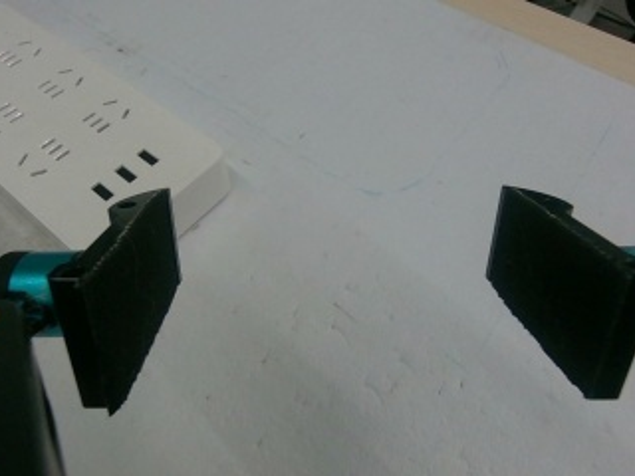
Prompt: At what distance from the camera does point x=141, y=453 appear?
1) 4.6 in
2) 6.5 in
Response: 2

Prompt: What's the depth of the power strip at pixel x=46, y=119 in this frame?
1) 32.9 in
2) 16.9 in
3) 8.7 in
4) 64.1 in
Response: 3

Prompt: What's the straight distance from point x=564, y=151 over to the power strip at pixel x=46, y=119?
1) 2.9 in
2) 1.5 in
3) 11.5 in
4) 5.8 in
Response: 3

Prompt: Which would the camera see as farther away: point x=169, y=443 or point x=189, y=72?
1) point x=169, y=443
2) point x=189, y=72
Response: 2

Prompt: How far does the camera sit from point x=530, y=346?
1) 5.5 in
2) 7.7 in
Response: 2

